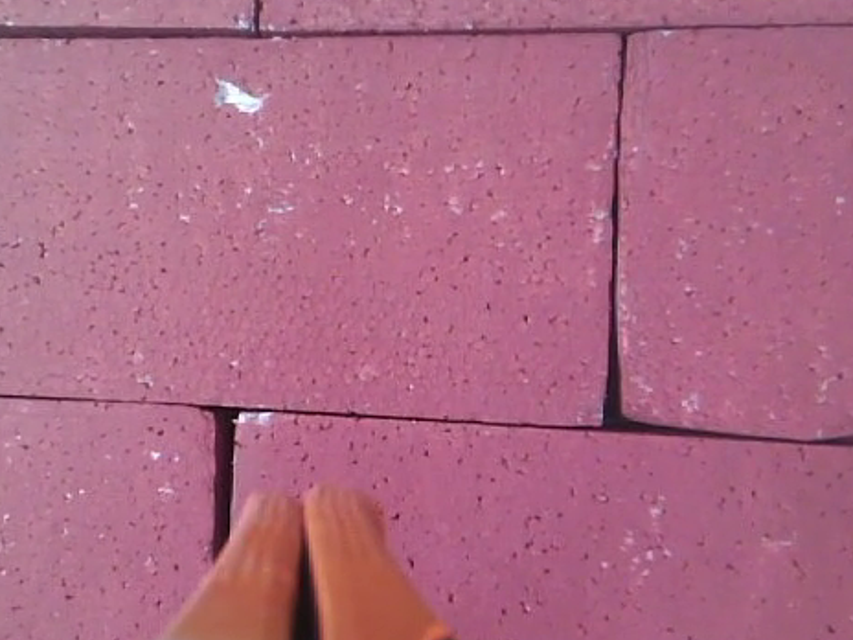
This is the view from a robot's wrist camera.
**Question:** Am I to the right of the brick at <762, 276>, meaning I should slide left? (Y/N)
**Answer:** N

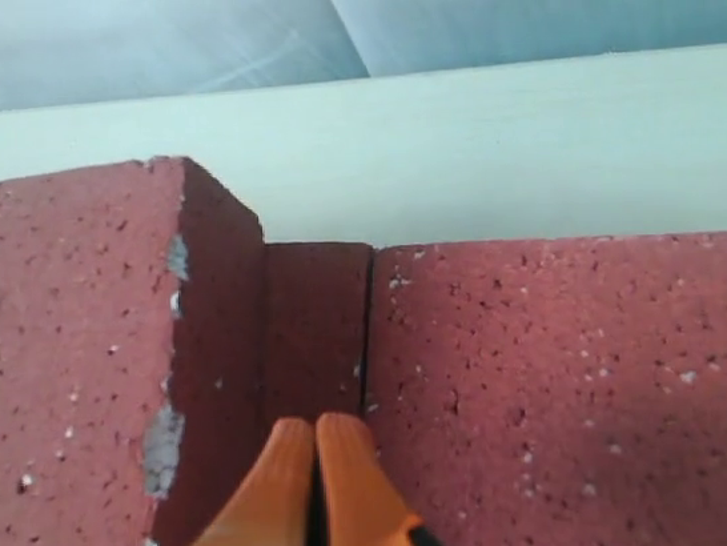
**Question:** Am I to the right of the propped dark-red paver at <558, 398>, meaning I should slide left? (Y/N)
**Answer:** N

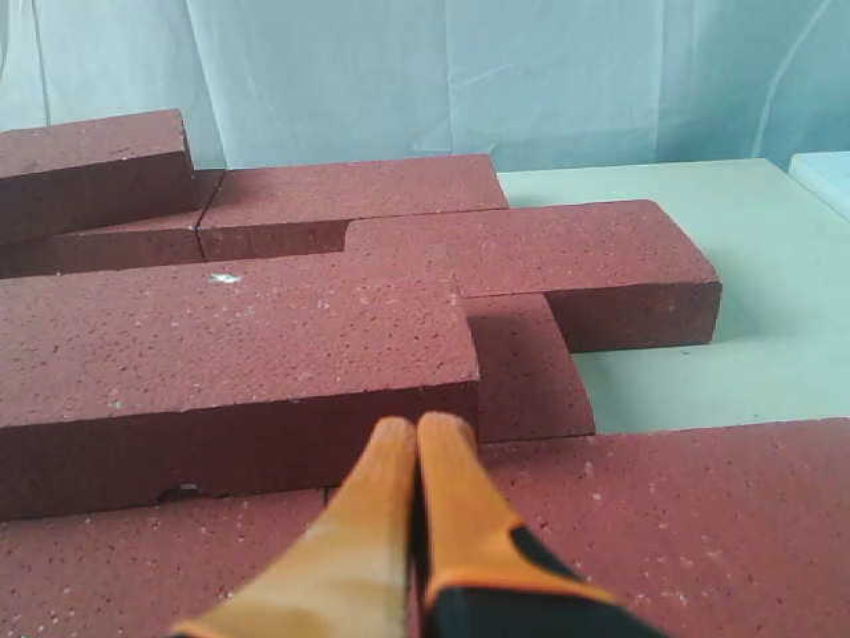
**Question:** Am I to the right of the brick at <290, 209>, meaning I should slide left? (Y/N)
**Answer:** Y

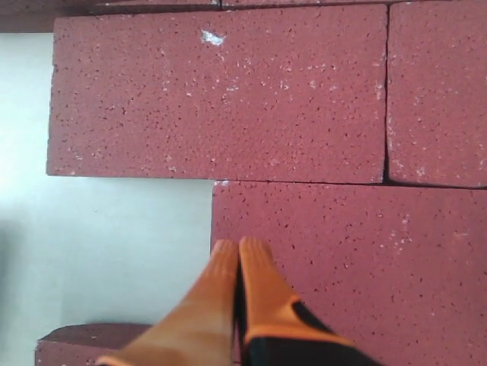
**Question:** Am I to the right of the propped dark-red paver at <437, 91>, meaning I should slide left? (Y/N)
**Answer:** N

